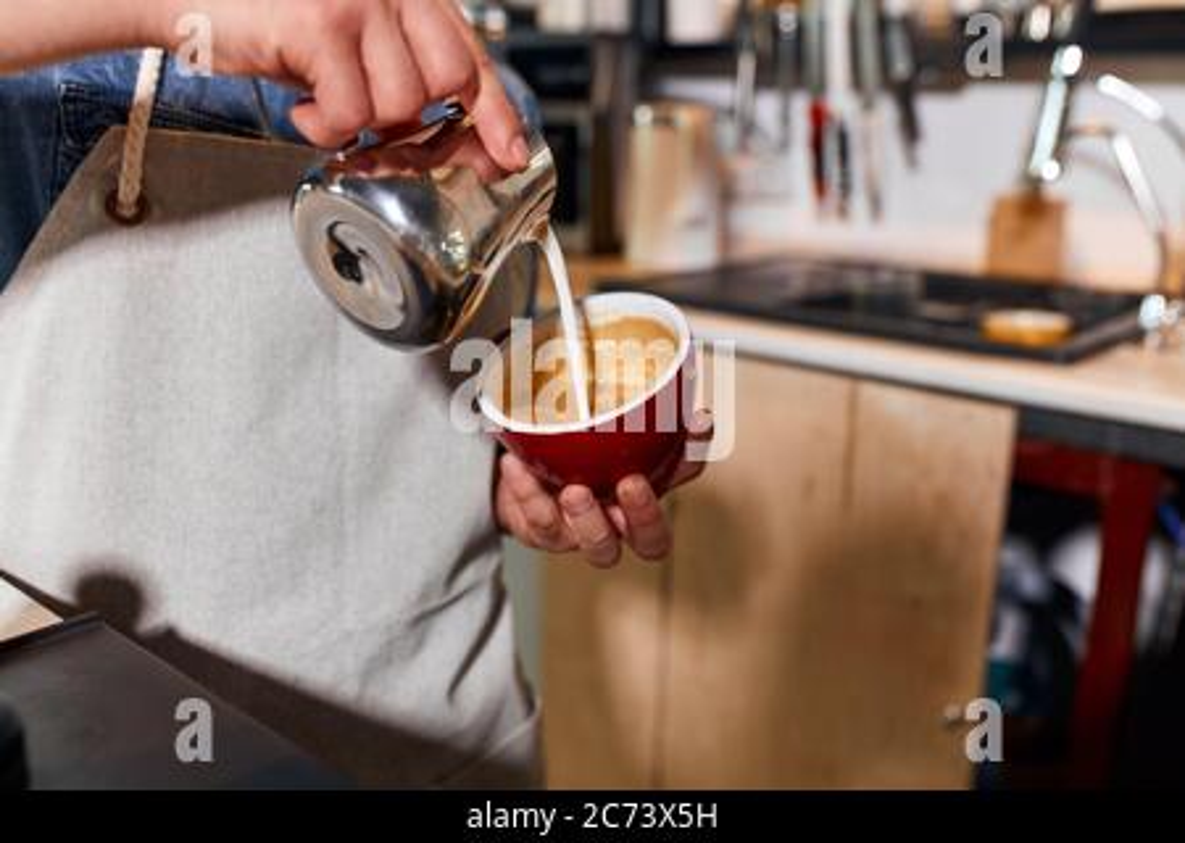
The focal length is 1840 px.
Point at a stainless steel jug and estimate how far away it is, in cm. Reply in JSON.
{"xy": [420, 227], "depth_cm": 66.8}
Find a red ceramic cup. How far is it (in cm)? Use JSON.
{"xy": [612, 430], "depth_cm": 76.6}
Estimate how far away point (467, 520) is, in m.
0.897
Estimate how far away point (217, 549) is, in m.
0.802
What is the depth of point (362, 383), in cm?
85.1
